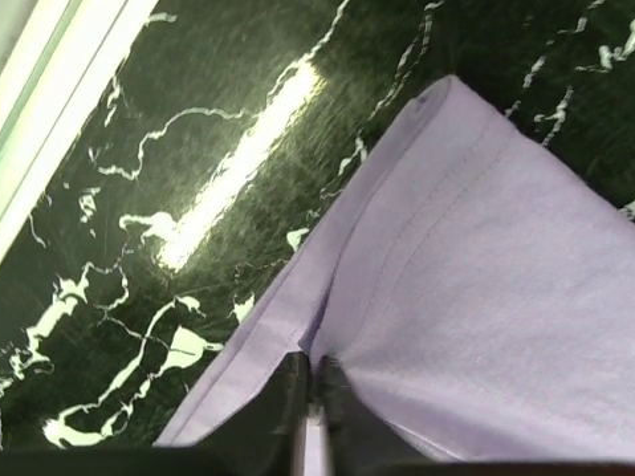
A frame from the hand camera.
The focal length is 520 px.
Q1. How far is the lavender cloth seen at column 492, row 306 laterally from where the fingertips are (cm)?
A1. Right 5.7 centimeters

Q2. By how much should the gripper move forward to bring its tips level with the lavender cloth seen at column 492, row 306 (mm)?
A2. About 26 millimeters

